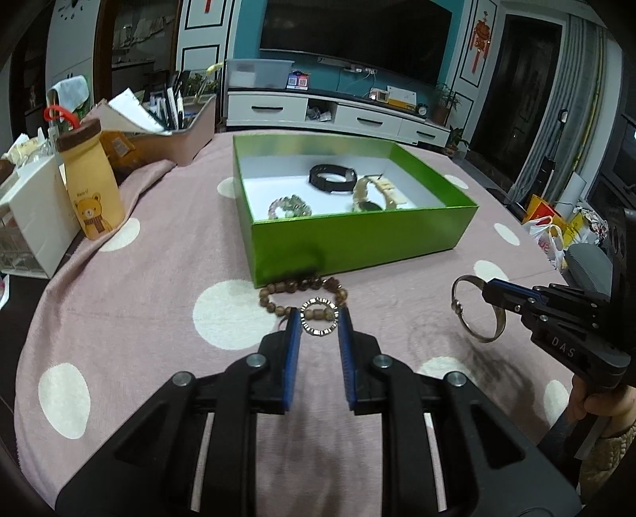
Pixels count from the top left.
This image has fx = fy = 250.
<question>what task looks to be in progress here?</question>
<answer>Grippers are picking up bracelets from the table, probably to put them in the green box with the other wristwear.</answer>
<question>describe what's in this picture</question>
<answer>A living room table with a pink polka-dot cloth holds a green box of bracelets and watches, with black gripper jaws at a beaded bracelet and a shiny ring-shaped band in front, a second hand-held gripper holding a metal bangle at right, and a TV on the far wall.</answer>
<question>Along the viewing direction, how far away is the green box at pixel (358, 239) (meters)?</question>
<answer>Approx. 0.21 m.</answer>
